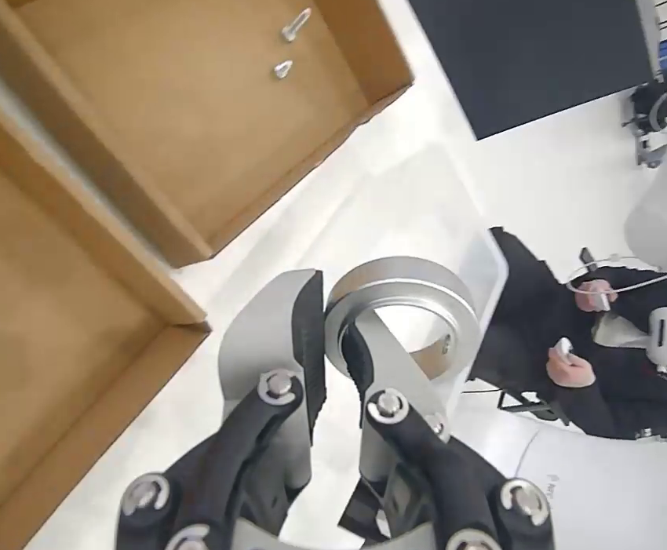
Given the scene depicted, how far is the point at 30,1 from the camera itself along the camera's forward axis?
0.835 ft

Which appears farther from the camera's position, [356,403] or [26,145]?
[356,403]

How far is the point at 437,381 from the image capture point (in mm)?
132

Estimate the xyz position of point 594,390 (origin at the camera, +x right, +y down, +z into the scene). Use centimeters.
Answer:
(76.0, 33.3, 104.3)

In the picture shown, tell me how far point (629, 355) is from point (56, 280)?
1326 millimetres

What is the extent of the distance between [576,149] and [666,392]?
2.89 m

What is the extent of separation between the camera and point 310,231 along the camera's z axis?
398 millimetres

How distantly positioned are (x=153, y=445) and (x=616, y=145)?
5119 millimetres

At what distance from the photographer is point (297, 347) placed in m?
0.09

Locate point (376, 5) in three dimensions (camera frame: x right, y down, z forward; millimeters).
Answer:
(43, -271, 391)

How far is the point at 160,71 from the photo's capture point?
310 mm

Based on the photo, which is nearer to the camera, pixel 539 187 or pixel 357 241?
pixel 357 241

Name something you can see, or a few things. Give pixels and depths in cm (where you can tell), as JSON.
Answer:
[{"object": "small bolt", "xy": [297, 24], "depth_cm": 37.8}, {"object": "thick metal ring", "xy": [404, 297]}, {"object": "shorter screw", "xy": [281, 70], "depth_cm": 37.4}]

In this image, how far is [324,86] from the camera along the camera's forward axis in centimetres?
42.4

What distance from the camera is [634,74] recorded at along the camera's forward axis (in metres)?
0.91

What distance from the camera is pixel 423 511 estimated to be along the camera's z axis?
7.0 centimetres

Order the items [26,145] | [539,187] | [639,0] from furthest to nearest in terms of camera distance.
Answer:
[539,187] → [639,0] → [26,145]

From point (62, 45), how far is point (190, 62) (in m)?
0.10
